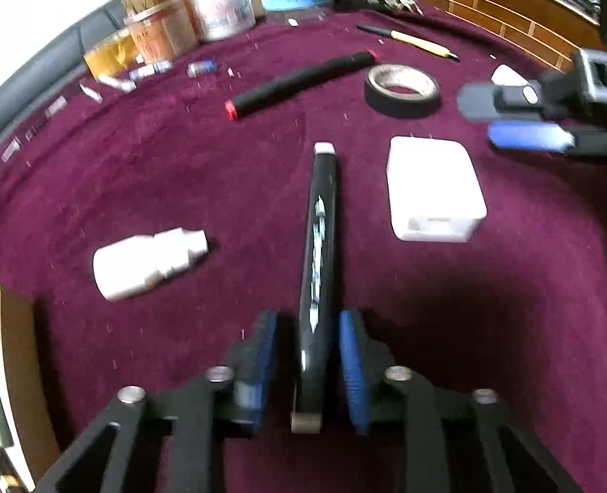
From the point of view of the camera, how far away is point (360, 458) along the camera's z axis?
101 mm

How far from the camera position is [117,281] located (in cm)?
13.5

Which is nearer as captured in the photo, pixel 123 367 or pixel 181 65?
pixel 123 367

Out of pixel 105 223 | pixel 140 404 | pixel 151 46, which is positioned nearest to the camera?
pixel 140 404

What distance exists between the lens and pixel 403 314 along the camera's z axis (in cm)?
13.0

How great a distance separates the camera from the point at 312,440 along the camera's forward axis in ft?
0.352

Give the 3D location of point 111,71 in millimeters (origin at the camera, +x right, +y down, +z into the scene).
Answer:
(-302, -274, 326)

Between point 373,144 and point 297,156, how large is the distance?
52 mm

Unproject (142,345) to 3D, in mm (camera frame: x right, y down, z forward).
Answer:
(-87, 53, 135)

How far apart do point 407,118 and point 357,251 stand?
0.118m

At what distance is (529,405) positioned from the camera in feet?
0.316

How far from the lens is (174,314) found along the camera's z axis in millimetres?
142

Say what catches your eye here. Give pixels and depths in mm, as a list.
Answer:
- white charger [434,189]: 132 mm
- black marker [321,251]: 133 mm
- small white bottle [147,263]: 139 mm

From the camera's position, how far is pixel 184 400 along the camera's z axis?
0.227ft

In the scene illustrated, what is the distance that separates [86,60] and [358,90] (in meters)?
0.450

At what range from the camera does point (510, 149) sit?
173 millimetres

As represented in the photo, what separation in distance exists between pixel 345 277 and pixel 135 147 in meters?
0.210

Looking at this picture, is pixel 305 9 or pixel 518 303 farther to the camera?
pixel 305 9
